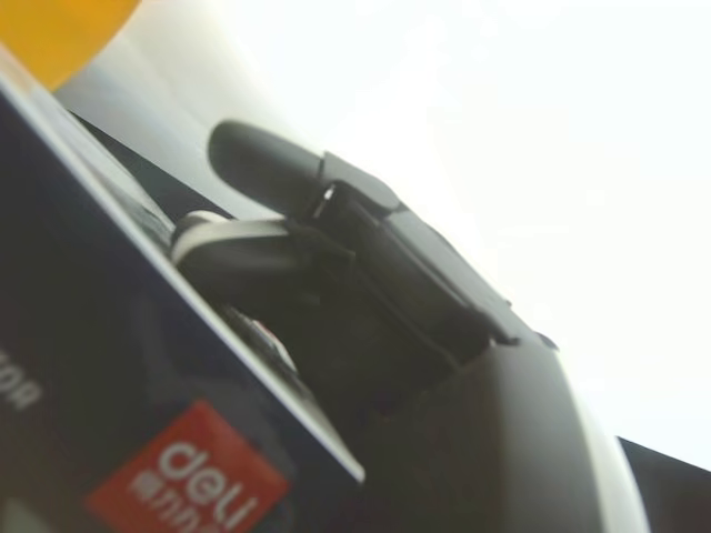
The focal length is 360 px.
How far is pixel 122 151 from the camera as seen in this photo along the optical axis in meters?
0.384

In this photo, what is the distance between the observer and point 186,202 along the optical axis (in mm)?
400
